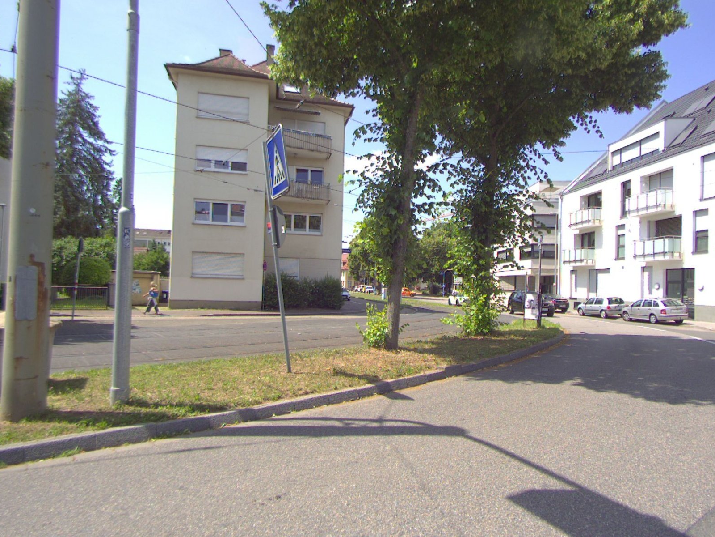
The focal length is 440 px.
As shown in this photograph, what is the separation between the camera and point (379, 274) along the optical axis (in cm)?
888

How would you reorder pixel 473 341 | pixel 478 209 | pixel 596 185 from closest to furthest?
pixel 473 341 < pixel 478 209 < pixel 596 185

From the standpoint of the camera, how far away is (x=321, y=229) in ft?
98.6

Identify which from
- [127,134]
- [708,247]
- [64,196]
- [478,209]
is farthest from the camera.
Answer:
[64,196]

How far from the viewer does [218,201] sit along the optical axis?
85.8ft

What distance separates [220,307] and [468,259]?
53.1ft

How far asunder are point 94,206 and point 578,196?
44115 mm

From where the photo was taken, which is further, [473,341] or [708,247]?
[708,247]

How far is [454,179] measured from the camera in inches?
512

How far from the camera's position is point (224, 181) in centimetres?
2605

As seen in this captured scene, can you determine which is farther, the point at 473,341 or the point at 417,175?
the point at 473,341

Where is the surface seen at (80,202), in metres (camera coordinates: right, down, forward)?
(-24.43, -5.52, 38.83)

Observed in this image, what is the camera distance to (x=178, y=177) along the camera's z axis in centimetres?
2554

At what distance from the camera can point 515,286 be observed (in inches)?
2073

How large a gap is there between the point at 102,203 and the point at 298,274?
23.9m

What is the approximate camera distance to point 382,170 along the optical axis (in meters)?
8.68

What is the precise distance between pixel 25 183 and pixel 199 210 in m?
26.1

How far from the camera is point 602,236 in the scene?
114 ft

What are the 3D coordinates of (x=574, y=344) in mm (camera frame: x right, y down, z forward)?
(5560, 1881, 11289)

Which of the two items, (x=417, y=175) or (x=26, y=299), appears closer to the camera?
(x=26, y=299)

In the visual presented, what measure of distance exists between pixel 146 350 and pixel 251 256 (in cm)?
1682

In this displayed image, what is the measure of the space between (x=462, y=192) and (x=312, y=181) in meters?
17.5

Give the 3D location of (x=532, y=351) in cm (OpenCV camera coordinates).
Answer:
(396, 179, 991)
